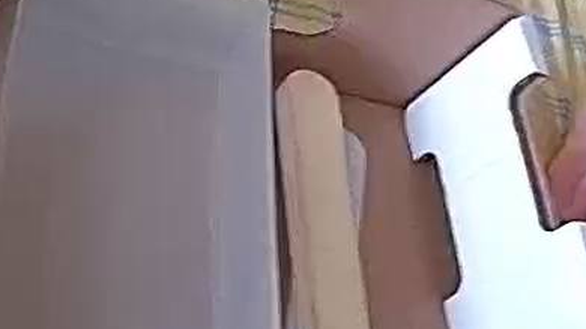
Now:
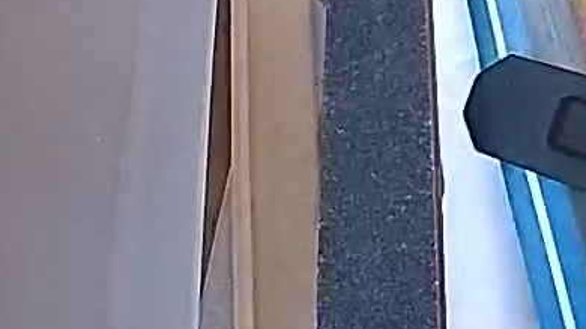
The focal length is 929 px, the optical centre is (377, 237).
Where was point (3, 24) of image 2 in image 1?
[124, 200]
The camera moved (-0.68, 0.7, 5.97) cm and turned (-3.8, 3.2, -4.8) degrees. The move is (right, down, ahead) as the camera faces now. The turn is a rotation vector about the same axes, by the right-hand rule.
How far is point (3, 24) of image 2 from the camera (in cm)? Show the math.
In image 1: (124, 200)
Lens distortion: too large to triangulate
Depth ≈ 13.4 cm
